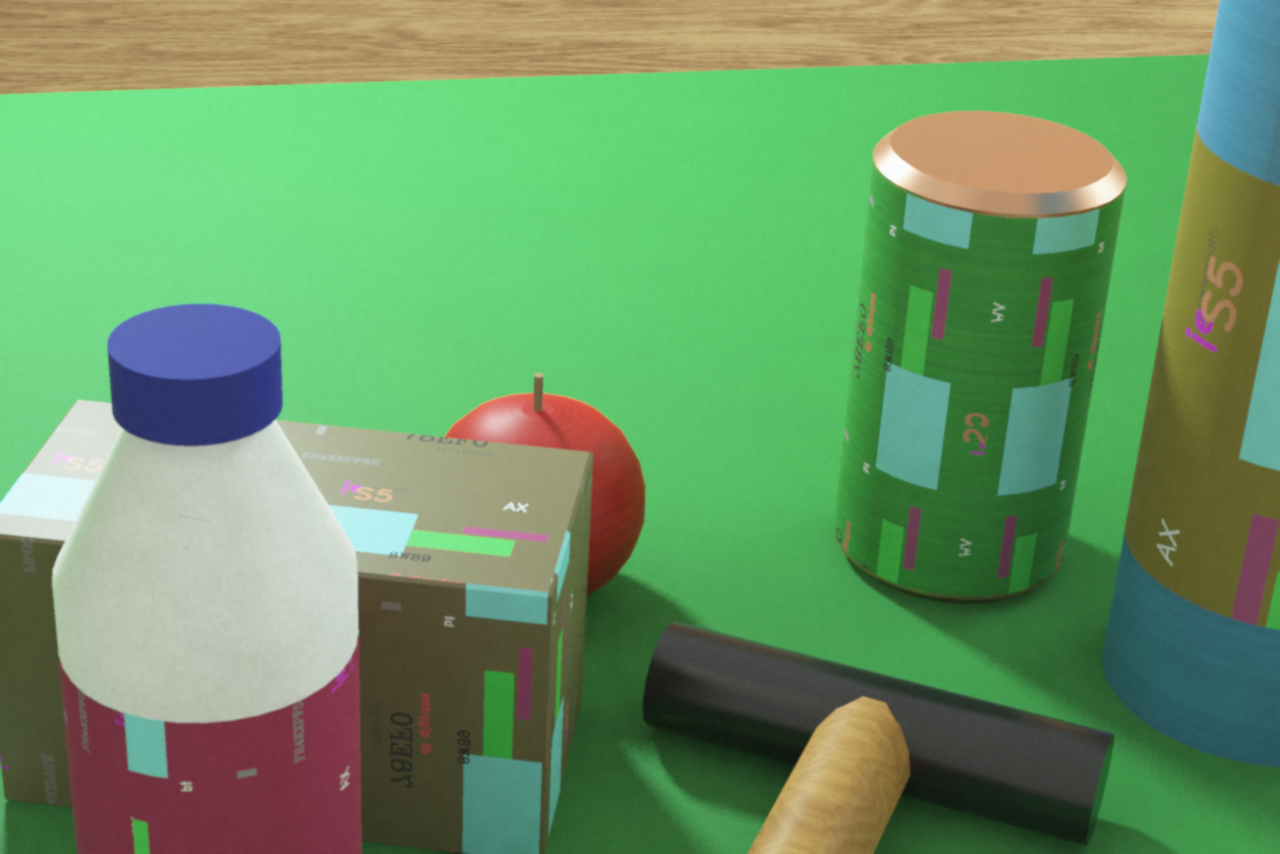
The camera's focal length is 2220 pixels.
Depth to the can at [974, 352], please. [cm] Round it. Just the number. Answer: 57
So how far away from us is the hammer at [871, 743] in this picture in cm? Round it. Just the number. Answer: 51
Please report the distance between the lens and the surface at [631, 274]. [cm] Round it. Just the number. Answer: 79
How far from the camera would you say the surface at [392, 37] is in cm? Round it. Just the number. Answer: 273
